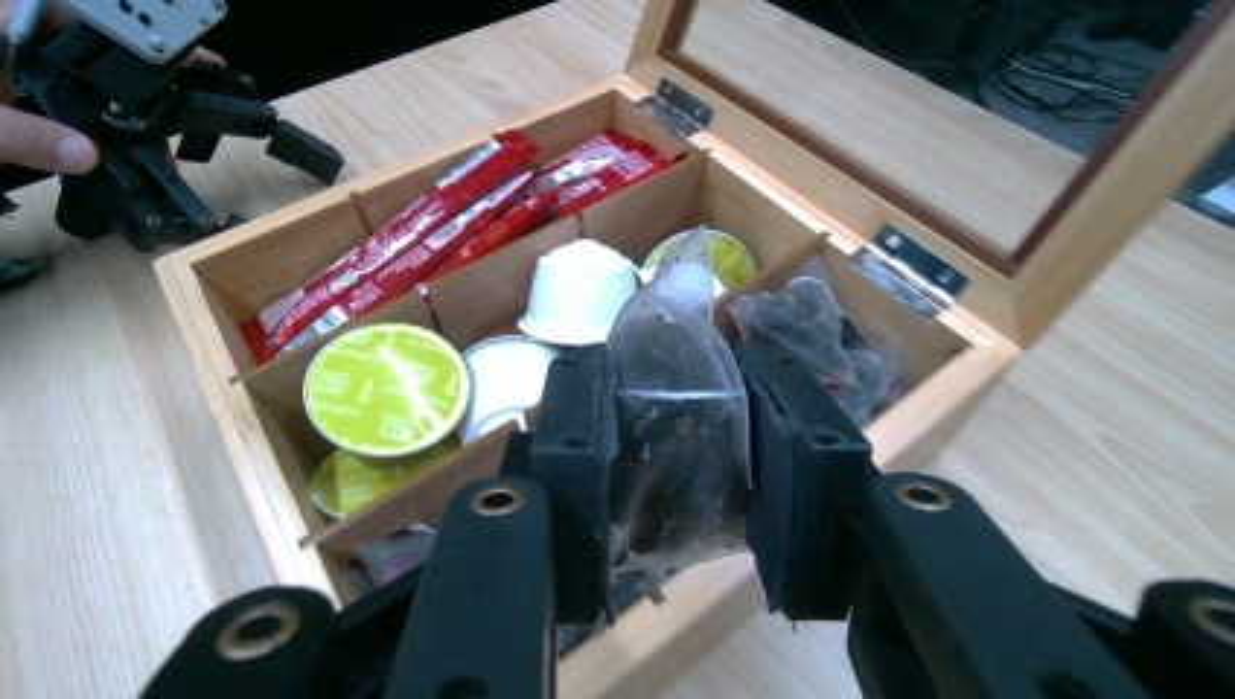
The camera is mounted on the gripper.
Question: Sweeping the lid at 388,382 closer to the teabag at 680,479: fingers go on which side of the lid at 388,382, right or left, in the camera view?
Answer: Left

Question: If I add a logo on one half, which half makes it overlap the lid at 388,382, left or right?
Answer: Left

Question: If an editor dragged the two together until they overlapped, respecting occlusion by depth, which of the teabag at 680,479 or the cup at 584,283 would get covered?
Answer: The cup

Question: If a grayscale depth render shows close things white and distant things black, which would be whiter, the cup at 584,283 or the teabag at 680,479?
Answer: The teabag

